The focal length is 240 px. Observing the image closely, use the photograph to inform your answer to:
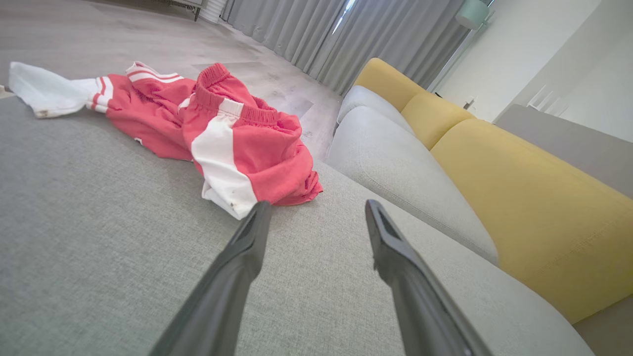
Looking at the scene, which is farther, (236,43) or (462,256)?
(236,43)

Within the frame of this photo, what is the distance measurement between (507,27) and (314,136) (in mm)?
2258

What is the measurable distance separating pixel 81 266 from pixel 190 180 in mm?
113

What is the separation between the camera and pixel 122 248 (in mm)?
166

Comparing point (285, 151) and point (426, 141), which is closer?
point (285, 151)

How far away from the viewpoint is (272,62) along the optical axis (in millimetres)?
2813

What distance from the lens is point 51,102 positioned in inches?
8.99

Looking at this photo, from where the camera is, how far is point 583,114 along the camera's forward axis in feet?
4.552

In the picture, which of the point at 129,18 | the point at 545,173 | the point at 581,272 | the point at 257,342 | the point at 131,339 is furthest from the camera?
the point at 129,18

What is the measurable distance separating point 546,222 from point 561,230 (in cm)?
5.2

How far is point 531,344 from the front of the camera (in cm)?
32.9

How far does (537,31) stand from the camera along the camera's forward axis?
1.757m

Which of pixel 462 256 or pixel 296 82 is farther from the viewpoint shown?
pixel 296 82

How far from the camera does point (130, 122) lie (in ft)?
0.790

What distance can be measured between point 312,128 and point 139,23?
1376mm

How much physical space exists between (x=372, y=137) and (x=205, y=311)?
94.4 centimetres

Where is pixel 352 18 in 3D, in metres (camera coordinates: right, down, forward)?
(0.473, -2.241, 3.135)

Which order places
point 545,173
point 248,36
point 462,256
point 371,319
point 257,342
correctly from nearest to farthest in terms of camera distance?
1. point 257,342
2. point 371,319
3. point 462,256
4. point 545,173
5. point 248,36

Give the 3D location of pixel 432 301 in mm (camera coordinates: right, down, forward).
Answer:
(30, 29, 62)

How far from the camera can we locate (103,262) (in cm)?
15.5

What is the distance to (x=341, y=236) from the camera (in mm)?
294

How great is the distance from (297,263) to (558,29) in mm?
2431

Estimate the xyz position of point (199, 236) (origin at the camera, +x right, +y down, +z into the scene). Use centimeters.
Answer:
(-9.9, 4.0, 20.1)
